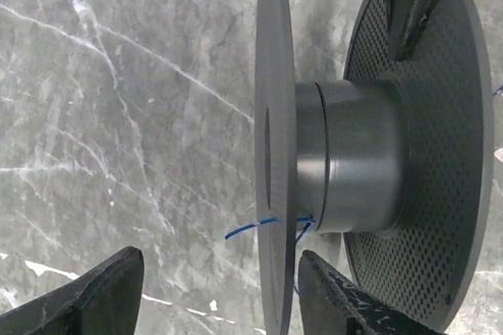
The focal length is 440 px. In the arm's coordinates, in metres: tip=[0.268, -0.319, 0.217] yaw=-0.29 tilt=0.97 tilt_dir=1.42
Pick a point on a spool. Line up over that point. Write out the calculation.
Spool: pixel (374, 140)
Where the gripper would land: (283, 244)
Gap right in the picture ≈ 0.057 m
Gap up in the picture ≈ 0.050 m
Picture right, in the arm's axes = (cos(yaw), sin(yaw)) = (cos(-0.29), sin(-0.29)) = (0.958, -0.286)
Picture up, in the arm's axes = (-sin(yaw), cos(yaw)) = (0.286, 0.958)
Move = gap right × picture right + gap up × picture up = 0.057 × (0.958, -0.286) + 0.050 × (0.286, 0.958) = (0.069, 0.032) m
Target = tip + move = (0.268, -0.319) + (0.069, 0.032) = (0.337, -0.287) m
Length of the move = √(0.069² + 0.032²) = 0.076 m
Already lined up (within 0.02 m)? 0.076 ≥ 0.02, so no
